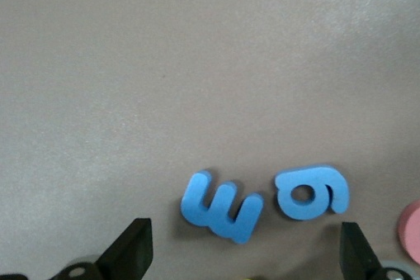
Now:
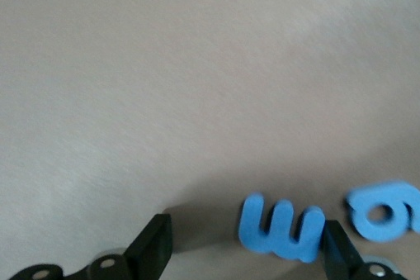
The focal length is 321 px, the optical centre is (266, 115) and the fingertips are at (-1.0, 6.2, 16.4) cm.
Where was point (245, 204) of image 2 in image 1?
[191, 179]
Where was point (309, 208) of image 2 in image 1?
[249, 194]
